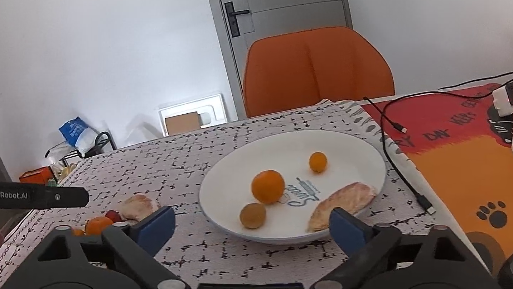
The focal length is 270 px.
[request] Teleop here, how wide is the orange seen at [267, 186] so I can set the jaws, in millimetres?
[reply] 37
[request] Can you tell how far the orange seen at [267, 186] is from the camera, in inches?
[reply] 11.1
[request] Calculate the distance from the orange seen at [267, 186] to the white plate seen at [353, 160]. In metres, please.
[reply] 0.113
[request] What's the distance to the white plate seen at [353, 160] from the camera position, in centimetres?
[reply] 30.9
